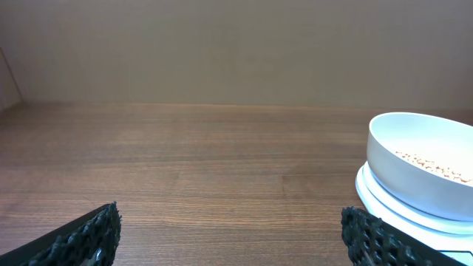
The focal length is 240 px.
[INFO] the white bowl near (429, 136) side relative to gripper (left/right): right
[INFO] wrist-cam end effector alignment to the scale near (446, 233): 23.2 centimetres right; 14.4 centimetres down
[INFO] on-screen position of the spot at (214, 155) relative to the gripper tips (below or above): above
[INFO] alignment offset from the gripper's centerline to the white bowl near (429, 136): 28.4 centimetres right; 8.6 centimetres down
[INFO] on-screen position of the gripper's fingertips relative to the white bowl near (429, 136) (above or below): below
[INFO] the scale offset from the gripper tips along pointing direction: 11.8 centimetres
